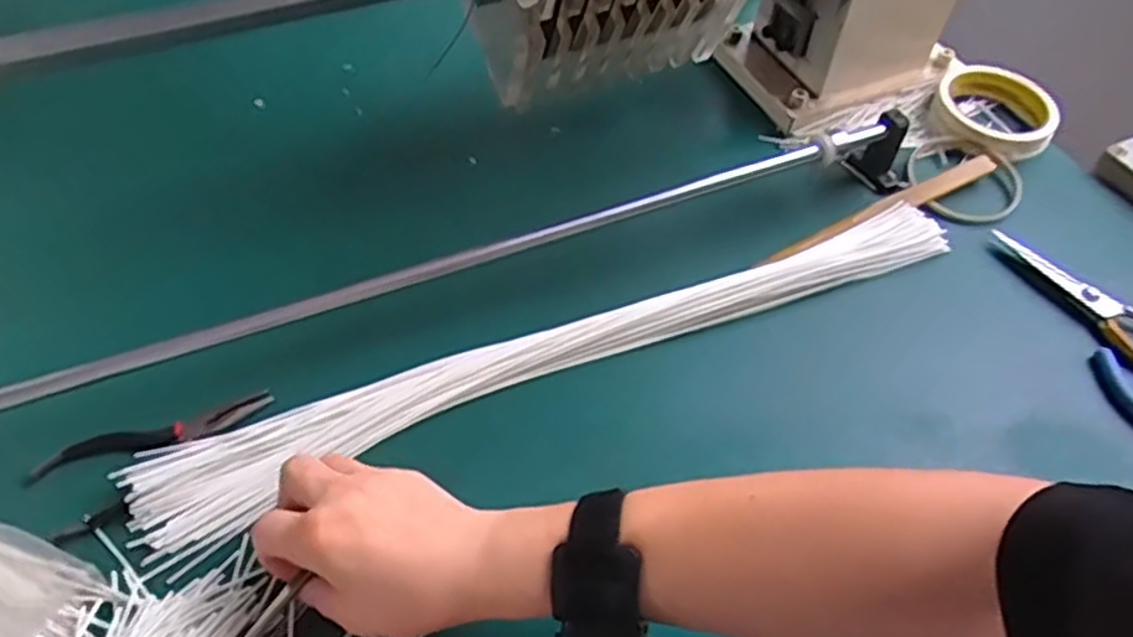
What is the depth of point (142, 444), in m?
0.423
